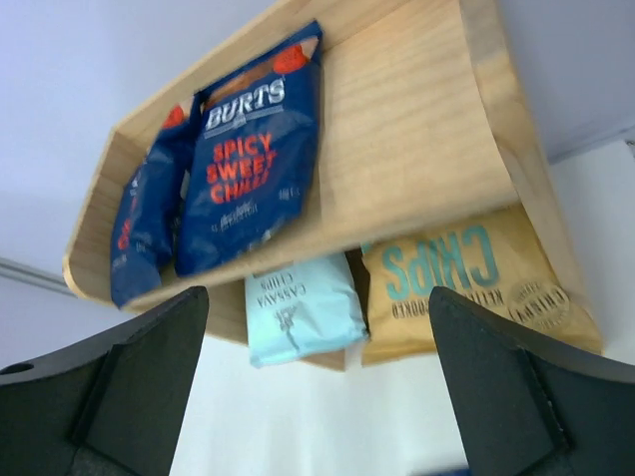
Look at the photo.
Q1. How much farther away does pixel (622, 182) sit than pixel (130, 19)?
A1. 12.7cm

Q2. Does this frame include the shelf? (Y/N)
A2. Y

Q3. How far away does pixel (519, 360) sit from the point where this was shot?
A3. 8.1cm

